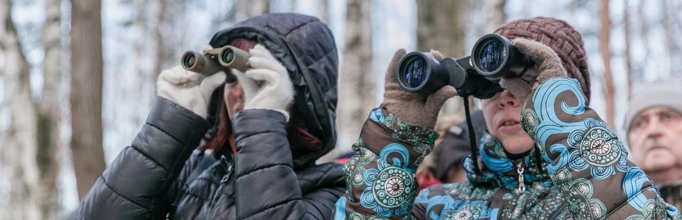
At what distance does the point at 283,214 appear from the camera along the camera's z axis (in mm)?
2053

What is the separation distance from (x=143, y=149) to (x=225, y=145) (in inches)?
12.1

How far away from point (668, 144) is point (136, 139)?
6.52ft

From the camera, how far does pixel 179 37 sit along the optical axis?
18.3 metres

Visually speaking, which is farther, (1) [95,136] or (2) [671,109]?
(1) [95,136]

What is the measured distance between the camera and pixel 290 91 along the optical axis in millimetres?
2320

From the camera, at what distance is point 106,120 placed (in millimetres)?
20094

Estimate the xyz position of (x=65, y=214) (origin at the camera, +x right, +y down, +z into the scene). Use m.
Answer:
(-1.15, 0.44, 2.81)

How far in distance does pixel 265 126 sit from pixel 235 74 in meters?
0.31

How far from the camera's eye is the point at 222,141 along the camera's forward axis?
2480mm

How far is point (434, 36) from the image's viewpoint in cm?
434

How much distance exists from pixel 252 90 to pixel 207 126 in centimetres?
24

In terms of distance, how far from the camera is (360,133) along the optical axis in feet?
6.68

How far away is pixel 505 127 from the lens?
78.1 inches

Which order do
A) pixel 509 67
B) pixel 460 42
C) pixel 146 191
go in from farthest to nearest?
1. pixel 460 42
2. pixel 146 191
3. pixel 509 67

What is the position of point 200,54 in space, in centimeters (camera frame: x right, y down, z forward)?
(-51, -20, 244)

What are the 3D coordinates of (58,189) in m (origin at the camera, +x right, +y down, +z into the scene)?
(-3.01, 0.85, 7.18)

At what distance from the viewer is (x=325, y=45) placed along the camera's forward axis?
99.3 inches

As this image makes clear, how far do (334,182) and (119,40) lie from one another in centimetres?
1821

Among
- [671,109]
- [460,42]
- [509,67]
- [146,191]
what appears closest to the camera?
[509,67]

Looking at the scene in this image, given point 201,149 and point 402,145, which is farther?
point 201,149

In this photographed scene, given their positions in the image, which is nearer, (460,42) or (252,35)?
(252,35)

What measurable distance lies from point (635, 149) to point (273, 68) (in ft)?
4.97
